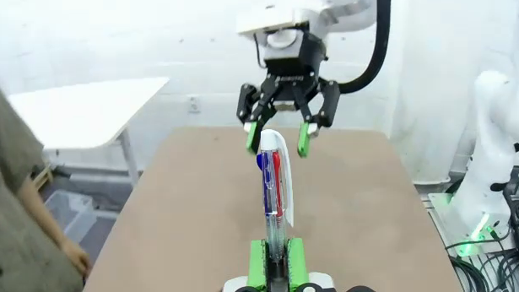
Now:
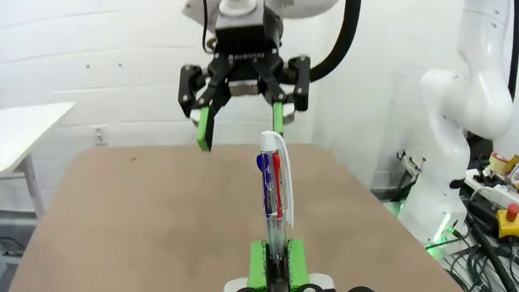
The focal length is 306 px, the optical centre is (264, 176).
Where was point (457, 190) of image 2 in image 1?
[499, 192]
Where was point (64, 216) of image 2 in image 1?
[154, 185]
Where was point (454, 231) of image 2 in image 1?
[492, 232]
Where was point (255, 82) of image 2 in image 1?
[292, 102]
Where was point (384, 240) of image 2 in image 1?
[406, 231]
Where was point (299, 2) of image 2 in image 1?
[343, 21]
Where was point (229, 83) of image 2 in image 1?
[274, 103]
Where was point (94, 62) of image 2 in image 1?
[187, 36]
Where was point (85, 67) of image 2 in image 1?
[179, 41]
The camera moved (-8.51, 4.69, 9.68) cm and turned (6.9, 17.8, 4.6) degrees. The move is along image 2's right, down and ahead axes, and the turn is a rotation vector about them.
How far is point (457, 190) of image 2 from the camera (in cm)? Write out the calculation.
Same point in image 1: (499, 192)
Lens distortion: too large to triangulate
Depth: about 60.2 cm
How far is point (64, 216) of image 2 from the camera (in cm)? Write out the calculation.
Same point in image 1: (154, 185)
Lens distortion: too large to triangulate
Depth: about 39.5 cm
